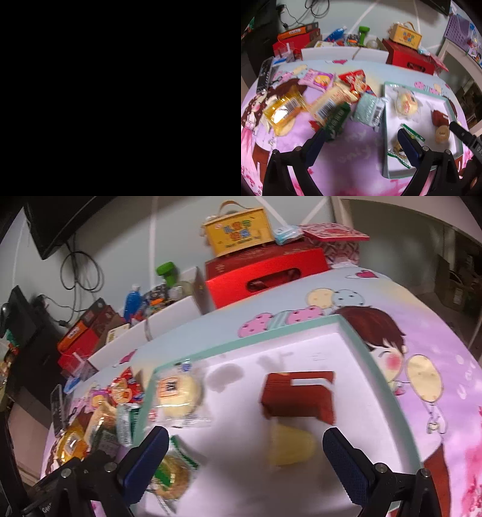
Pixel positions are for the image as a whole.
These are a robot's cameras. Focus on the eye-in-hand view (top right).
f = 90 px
Q1. What's the distance to the golden-yellow packet at (283,110) from the camera position (centimetres)? Digits only.
A1. 13.2

Q2. quick q: the pink packet at (317,79) farther from cam than the spot at (331,152)?
A2. yes

Q3. Say the depth of the spot at (319,35). Give it in centimetres. Digits only.
A3. 47.8

Q4. I'm trying to figure out how much farther back the spot at (366,89) is than the barcode at (377,114). Any idea (centimetres)? Digits only.
A4. 5.1

Q5. nearer the camera? the spot at (402,160) or the spot at (392,128)
A5. spot at (402,160)

Q6. In the actual world, the long cream packet at (331,104) is how far from the spot at (289,66) (centimetres)? Digits only.
A6. 31.6

Q7. how far away is the long cream packet at (331,104) from the camera in this shot
Give it in centimetres. Digits only.
A7. 16.8

Q8. How far are the barcode at (377,114) and the golden-yellow packet at (283,110) from each other (centimetres)? Digits only.
A8. 18.7

